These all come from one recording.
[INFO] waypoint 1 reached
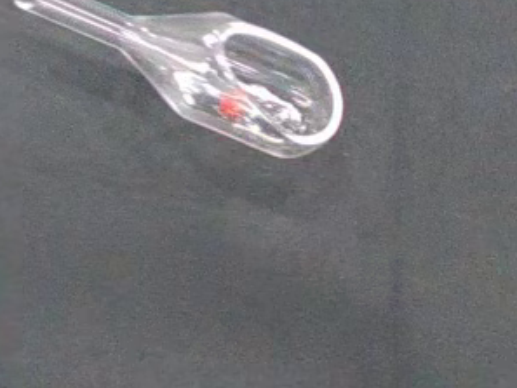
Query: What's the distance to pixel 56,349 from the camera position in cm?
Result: 30.0 cm
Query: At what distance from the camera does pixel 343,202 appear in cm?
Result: 34.3 cm
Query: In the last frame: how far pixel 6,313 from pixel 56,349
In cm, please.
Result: 1.7 cm
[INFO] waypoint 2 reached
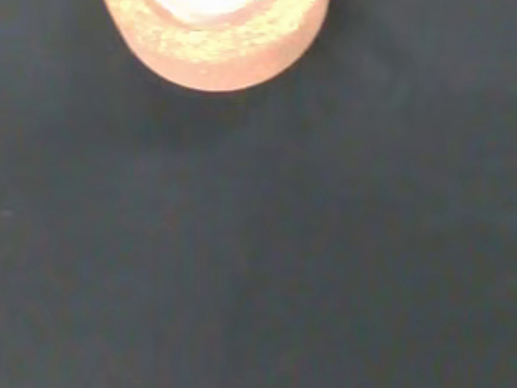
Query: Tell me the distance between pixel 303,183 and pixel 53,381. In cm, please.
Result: 10.6 cm
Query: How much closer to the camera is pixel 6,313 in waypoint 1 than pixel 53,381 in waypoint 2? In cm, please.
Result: 5.5 cm
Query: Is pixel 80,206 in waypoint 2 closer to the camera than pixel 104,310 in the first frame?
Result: nope
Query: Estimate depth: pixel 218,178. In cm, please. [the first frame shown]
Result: 33.4 cm
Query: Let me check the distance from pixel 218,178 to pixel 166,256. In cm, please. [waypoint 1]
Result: 3.2 cm
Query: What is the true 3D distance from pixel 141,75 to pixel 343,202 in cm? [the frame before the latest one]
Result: 7.7 cm
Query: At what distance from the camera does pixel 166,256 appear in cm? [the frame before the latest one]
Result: 31.9 cm
